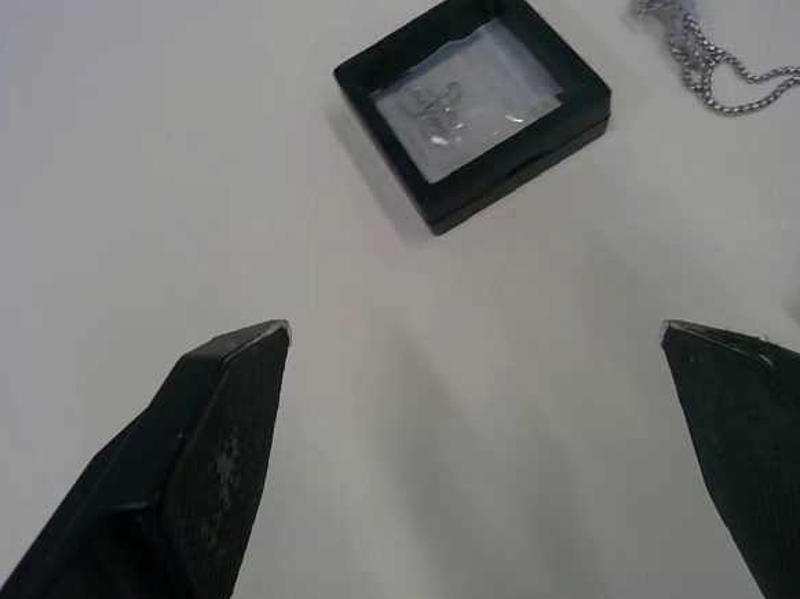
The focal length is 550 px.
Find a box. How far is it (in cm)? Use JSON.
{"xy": [472, 98], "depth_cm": 19.4}
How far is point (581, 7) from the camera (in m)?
0.20
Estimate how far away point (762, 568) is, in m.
0.07
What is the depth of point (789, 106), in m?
0.17
